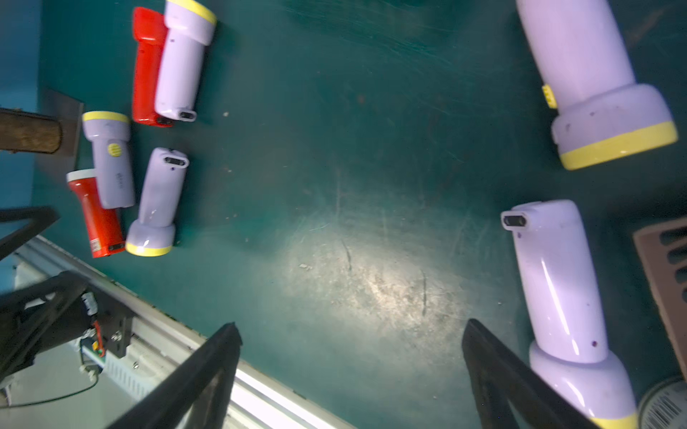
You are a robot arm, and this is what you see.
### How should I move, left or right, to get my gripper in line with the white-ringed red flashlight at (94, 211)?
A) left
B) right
A

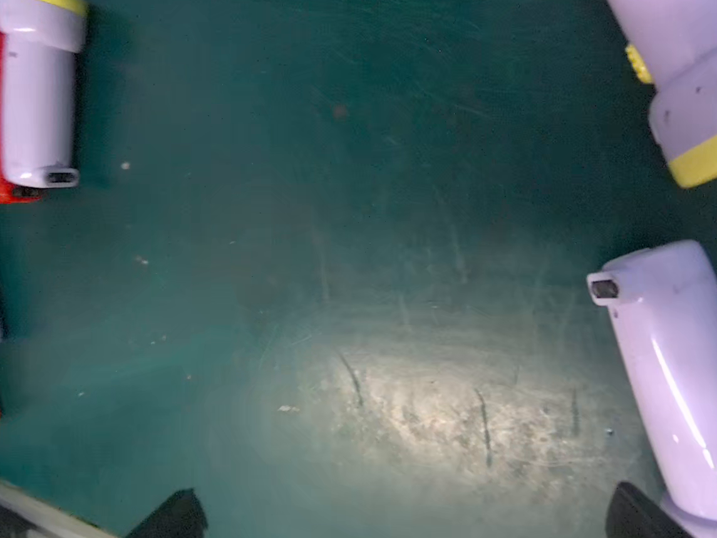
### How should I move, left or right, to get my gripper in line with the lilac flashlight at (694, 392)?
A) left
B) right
B

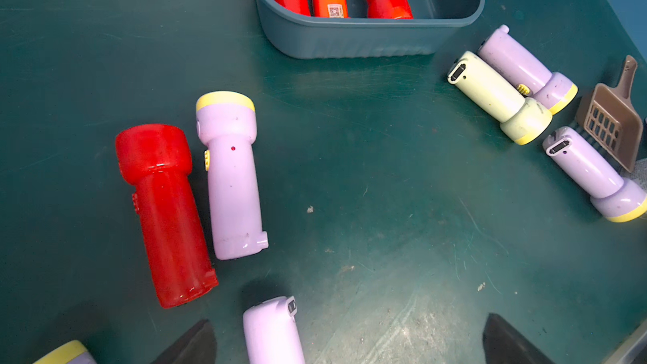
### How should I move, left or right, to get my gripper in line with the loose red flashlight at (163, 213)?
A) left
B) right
A

